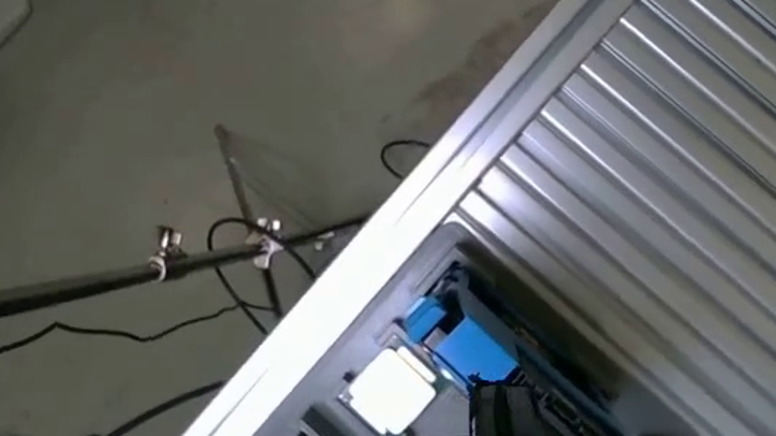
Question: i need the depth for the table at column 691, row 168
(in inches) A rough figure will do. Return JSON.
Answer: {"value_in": 15}

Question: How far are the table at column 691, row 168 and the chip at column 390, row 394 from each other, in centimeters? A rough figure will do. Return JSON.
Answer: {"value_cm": 24}

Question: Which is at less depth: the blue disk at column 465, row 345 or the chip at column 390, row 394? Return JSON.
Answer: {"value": "blue disk"}

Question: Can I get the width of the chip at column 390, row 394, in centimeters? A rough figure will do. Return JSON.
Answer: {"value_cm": 5}

